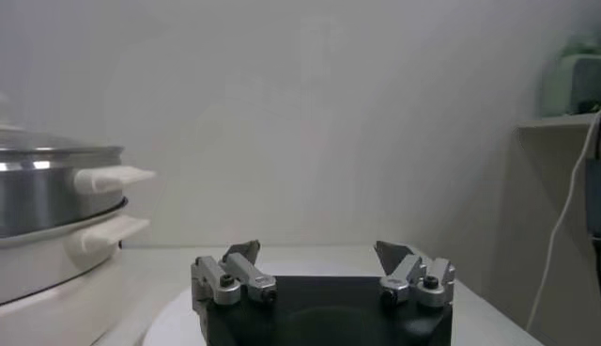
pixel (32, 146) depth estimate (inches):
10.5
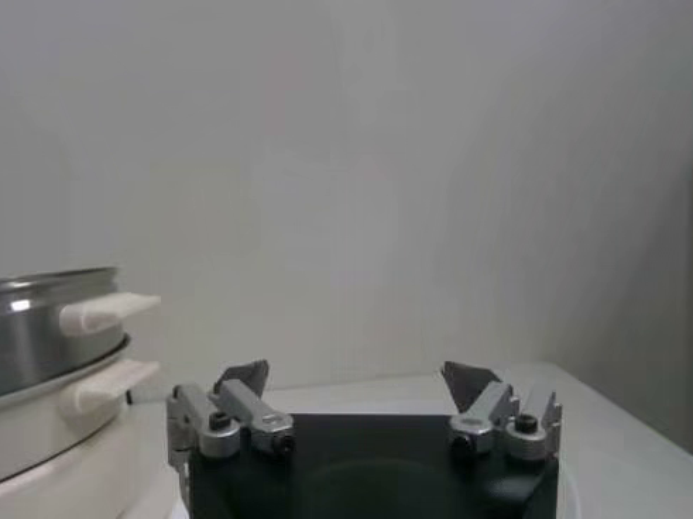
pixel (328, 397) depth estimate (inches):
25.8
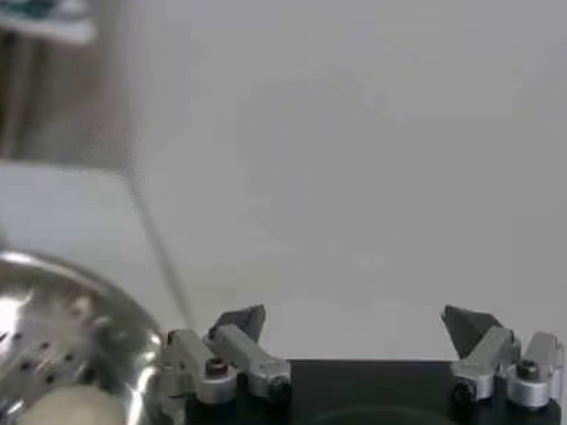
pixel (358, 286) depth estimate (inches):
17.8
